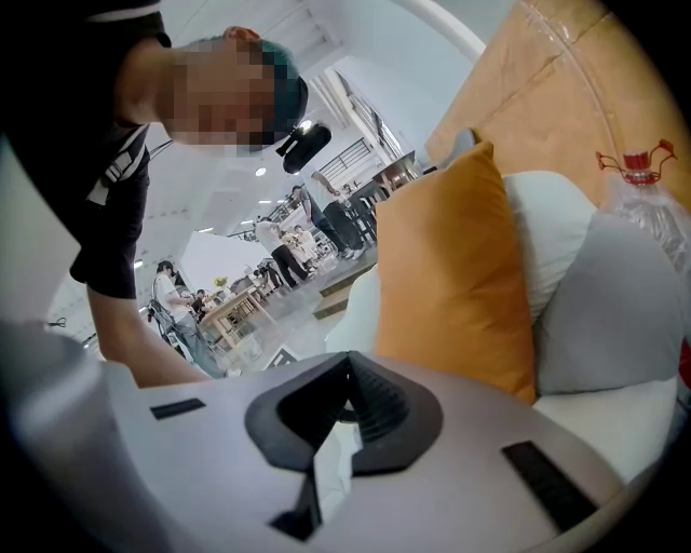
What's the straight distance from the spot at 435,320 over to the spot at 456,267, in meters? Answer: 0.100 meters or so.
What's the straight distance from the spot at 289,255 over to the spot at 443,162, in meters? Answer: 2.836 meters or so.
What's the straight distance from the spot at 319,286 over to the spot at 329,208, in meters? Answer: 1.111 meters or so.
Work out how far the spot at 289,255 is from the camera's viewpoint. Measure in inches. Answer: Roughly 121.1 inches from the viewpoint.
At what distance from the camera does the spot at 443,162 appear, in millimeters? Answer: Depth: 1009 millimeters.
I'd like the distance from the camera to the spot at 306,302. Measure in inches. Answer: Somewhere near 100.9 inches.
